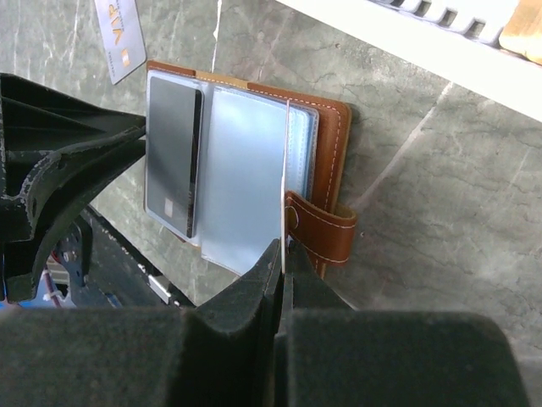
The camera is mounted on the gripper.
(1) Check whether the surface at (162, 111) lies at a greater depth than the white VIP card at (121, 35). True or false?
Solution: False.
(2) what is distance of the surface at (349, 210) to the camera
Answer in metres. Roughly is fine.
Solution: 0.15m.
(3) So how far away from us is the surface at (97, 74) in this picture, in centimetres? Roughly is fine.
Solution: 30cm.
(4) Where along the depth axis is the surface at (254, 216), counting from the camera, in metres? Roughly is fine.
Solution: 0.18m.
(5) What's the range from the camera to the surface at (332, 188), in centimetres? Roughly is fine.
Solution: 15cm.
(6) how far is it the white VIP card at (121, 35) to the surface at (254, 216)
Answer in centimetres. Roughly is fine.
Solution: 18cm.
